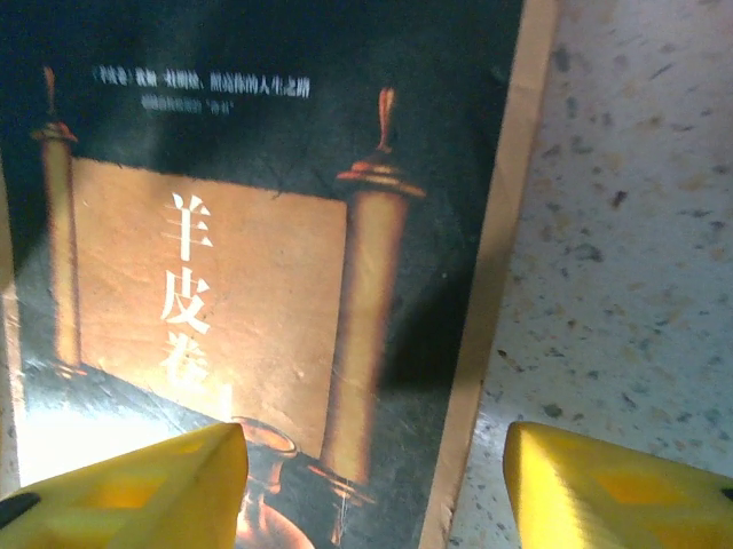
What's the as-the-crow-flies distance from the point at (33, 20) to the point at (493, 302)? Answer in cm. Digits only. 13.7
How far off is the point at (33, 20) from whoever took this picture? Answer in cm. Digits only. 11.6
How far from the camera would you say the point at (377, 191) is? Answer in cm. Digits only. 10.1
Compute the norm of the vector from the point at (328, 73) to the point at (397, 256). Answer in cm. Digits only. 4.3
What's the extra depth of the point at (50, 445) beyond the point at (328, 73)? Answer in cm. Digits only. 5.5
